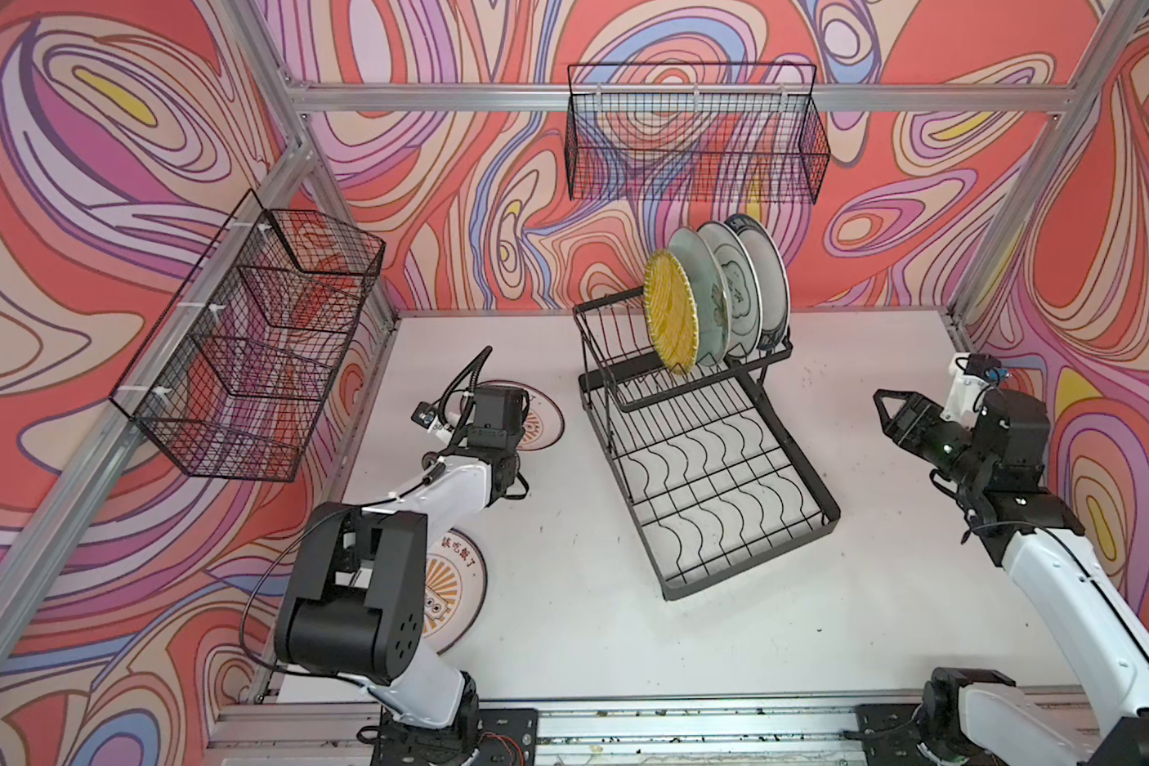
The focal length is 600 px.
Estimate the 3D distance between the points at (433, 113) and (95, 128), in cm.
43.9
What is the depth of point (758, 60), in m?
0.902
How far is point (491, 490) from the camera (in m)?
0.694
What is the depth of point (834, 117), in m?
0.972
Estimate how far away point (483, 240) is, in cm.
114.2
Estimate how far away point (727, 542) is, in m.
0.910
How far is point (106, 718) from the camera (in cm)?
61.3
